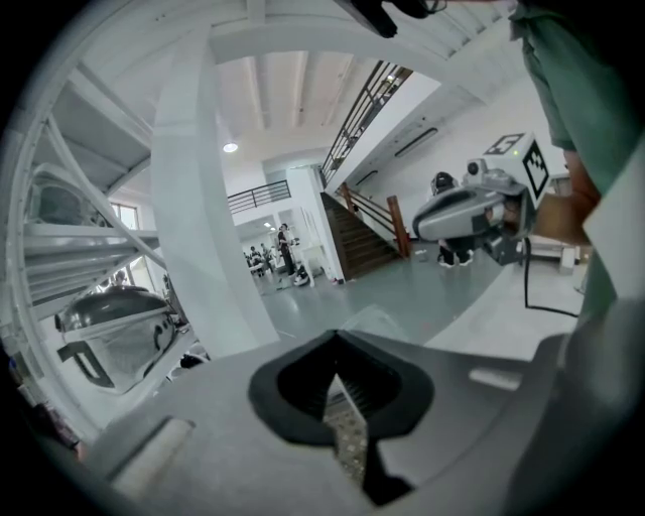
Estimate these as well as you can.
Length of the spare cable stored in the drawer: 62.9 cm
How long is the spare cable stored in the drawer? 62.9 cm
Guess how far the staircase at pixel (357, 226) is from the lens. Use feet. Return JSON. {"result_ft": 11.9}
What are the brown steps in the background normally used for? They are used for walking up and down between floors.
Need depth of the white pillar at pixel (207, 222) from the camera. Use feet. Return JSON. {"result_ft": 1.4}
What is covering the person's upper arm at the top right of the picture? A green sleeve
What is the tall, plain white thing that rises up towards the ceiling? It is a white pillar.
